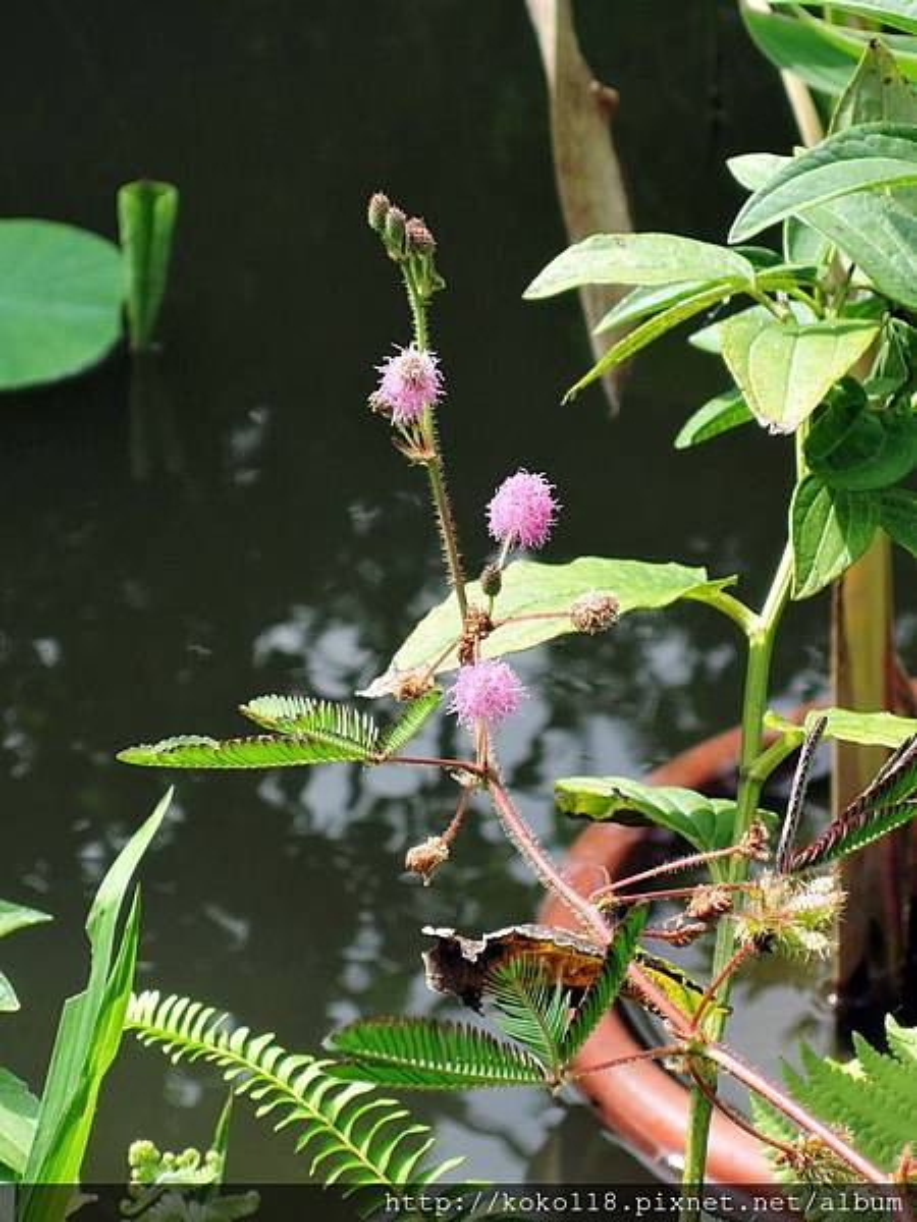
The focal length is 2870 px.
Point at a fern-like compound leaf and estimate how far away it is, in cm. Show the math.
Pixel: (296, 1098)
Edge pixels: (137, 996), (435, 1180)
Size in the image = sqrt((435 - 137)^2 + (1180 - 996)^2) = 350 px
True size: about 9.2 cm
Depth = focal length * true size / size in the image = 2870 * 9.2 / 350 = 75.4 cm
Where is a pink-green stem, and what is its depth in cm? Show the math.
Pixel: (579, 903)
Edge pixels: (488, 783), (685, 1033)
Size in the image = sqrt((685 - 488)^2 + (1033 - 783)^2) = 318 px
True size: about 7.2 cm
Depth = focal length * true size / size in the image = 2870 * 7.2 / 318 = 65.0 cm
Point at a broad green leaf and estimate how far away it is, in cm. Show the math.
Pixel: (88, 1031)
Edge pixels: (39, 1218), (170, 791)
Size in the image = sqrt((170 - 39)^2 + (1218 - 791)^2) = 447 px
True size: about 10.7 cm
Depth = focal length * true size / size in the image = 2870 * 10.7 / 447 = 68.7 cm
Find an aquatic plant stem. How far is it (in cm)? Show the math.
Pixel: (738, 831)
Edge pixels: (689, 1180), (787, 544)
Size in the image = sqrt((787 - 689)^2 + (1180 - 544)^2) = 644 px
True size: about 17.0 cm
Depth = focal length * true size / size in the image = 2870 * 17.0 / 644 = 75.8 cm
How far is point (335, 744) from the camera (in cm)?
65.8
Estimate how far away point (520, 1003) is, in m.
0.622
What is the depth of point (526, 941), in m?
0.640
